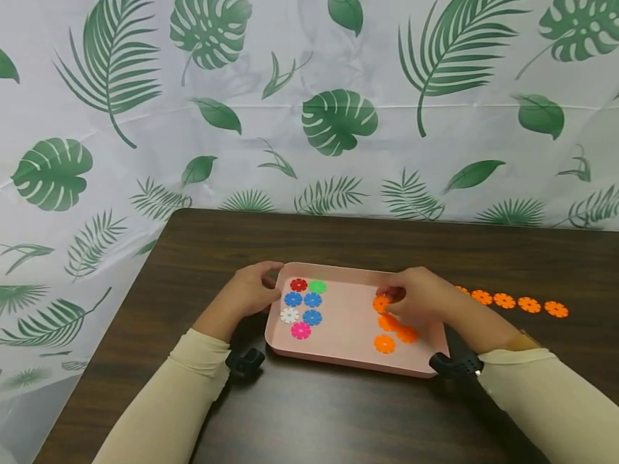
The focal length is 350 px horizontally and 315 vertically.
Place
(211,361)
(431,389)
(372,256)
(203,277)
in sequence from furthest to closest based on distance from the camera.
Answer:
(372,256) → (203,277) → (431,389) → (211,361)

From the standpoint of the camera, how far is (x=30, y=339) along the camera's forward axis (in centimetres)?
70.3

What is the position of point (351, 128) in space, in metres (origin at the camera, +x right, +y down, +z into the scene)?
(0.081, -0.229, 0.695)

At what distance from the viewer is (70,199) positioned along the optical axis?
22.87 inches

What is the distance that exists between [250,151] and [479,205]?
20.81 inches

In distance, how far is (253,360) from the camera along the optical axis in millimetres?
501

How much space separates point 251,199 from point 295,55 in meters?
0.352

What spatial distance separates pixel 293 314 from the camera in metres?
0.614

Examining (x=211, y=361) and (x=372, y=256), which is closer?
(x=211, y=361)

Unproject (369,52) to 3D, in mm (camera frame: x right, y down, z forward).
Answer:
(100, -340, 601)

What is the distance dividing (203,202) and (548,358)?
27.74 inches

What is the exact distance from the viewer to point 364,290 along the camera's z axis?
67.1cm

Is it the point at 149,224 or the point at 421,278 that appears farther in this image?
the point at 149,224

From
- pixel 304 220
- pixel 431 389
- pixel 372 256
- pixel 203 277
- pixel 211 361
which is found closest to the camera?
pixel 211 361

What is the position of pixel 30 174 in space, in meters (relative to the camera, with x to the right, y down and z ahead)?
(-0.433, -0.098, 0.489)

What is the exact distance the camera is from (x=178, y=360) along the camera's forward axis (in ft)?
1.434

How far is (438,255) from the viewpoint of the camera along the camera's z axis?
74.6 cm

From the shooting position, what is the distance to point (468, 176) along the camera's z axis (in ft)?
2.538

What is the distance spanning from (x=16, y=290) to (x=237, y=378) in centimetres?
48.6

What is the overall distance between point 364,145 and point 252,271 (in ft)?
1.230

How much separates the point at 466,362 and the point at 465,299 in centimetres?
9.5

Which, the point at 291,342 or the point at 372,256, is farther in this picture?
the point at 372,256

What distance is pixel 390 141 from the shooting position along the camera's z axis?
0.719 meters
